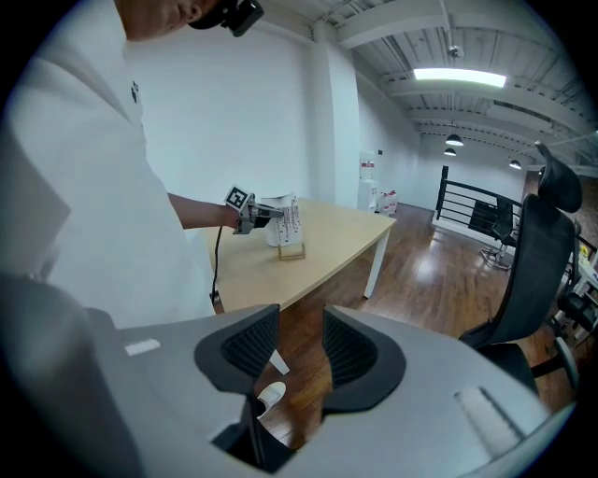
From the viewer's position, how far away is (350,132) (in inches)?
50.41

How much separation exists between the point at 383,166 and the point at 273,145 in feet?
7.42

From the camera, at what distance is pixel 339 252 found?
21.88 inches

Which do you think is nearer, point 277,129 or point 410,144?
point 277,129

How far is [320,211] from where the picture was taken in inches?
38.11

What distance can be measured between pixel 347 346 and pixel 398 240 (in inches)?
88.30

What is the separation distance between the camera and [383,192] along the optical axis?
8.334 feet

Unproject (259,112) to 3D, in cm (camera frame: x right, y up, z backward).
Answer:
(-33.2, 101.7, -90.4)

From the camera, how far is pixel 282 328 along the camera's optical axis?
3.147ft

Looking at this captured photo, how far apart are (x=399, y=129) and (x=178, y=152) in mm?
3975

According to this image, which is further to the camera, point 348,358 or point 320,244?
point 320,244

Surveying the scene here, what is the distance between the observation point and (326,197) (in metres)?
1.52

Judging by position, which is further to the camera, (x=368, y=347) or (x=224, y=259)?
(x=224, y=259)

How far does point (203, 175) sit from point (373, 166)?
79.76 inches

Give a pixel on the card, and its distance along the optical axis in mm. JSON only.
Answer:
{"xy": [290, 219], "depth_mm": 486}

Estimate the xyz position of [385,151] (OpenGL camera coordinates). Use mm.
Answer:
(1625, 1637, -2213)

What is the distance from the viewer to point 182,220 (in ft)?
1.04

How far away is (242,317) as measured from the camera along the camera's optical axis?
3.17 inches
